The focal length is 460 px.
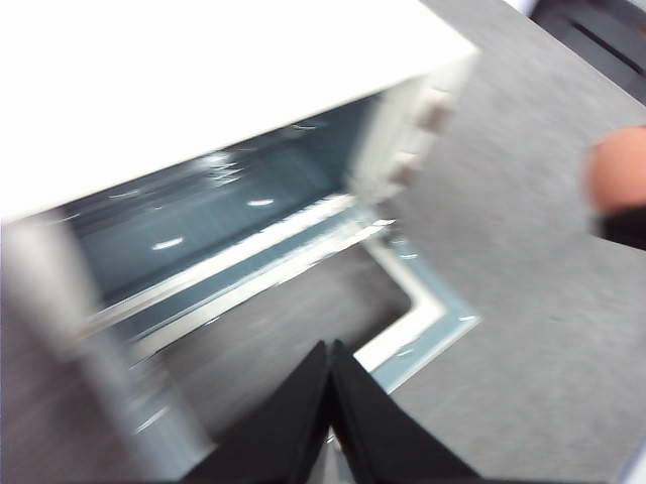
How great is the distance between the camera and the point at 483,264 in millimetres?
521

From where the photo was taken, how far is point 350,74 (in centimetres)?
31.3

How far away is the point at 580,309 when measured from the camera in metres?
0.515

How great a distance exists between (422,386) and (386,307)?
0.083m

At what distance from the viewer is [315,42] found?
323 mm

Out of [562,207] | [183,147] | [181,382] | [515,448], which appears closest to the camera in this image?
[183,147]

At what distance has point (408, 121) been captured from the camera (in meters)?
0.401

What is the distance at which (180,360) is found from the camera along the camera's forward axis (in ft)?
1.262

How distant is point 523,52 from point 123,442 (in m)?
0.830

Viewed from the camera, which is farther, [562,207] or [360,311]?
[562,207]

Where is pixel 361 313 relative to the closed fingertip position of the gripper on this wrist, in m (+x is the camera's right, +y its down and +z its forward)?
(0.030, 0.040, 0.328)

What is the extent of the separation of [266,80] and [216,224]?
0.616ft

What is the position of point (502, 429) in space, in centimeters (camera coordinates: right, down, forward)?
(15.5, 16.9, 41.6)

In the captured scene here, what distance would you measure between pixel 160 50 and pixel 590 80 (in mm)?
788

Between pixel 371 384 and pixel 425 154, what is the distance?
54.2 cm

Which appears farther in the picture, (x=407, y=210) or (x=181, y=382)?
(x=407, y=210)

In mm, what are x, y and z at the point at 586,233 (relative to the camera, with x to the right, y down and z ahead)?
(326, -12, 587)

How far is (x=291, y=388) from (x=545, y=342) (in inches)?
17.96

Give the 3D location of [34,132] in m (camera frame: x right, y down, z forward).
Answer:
(-0.148, -0.055, 0.230)

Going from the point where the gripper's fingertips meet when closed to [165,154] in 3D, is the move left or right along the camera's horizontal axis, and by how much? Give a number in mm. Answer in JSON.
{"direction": "left", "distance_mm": 88}

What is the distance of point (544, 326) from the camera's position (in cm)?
49.1

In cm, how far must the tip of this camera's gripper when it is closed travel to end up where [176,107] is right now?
19.4

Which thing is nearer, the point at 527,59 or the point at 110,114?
the point at 110,114

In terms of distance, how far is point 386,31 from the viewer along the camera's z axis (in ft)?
1.150

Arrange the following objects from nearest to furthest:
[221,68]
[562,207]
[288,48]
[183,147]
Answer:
[183,147]
[221,68]
[288,48]
[562,207]

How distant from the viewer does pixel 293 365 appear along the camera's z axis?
0.406m

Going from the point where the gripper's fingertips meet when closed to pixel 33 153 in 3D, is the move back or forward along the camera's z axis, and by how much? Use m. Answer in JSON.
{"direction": "forward", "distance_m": 0.099}
